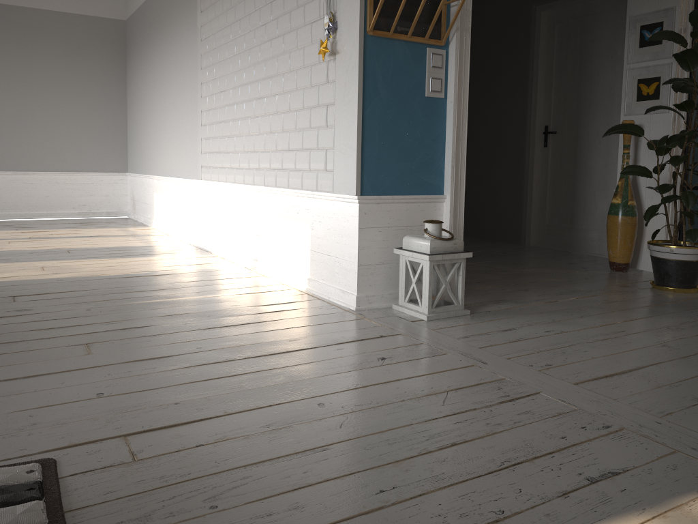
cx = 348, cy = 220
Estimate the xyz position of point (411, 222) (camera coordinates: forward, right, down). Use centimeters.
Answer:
(328, 34, 1)

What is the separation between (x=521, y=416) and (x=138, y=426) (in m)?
1.12

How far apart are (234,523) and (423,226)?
2.25 m

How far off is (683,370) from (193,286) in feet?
8.58

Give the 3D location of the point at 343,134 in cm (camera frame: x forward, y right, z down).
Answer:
(316, -3, -45)

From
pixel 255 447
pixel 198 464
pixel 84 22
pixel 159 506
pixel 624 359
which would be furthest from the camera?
pixel 84 22

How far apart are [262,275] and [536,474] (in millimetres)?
2803

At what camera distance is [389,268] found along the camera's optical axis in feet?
10.6

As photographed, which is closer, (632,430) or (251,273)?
(632,430)

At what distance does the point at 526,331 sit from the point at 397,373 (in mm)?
874

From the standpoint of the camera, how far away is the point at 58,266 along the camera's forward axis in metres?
4.26

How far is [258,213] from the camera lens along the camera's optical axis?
14.0 ft

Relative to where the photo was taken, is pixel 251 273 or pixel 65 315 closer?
pixel 65 315

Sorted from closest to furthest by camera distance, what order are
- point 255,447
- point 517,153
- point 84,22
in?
point 255,447 → point 517,153 → point 84,22

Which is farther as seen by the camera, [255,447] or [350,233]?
[350,233]

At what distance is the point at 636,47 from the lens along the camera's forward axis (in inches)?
180

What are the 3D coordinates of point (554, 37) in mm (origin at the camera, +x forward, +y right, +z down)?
(5689, 1939, -1730)

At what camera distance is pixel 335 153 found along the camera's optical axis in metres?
3.24

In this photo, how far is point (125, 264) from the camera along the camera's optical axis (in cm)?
440

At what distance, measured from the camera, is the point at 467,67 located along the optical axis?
11.0 feet

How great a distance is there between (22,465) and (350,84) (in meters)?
2.23

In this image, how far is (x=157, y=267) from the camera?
4278mm

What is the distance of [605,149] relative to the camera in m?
5.27
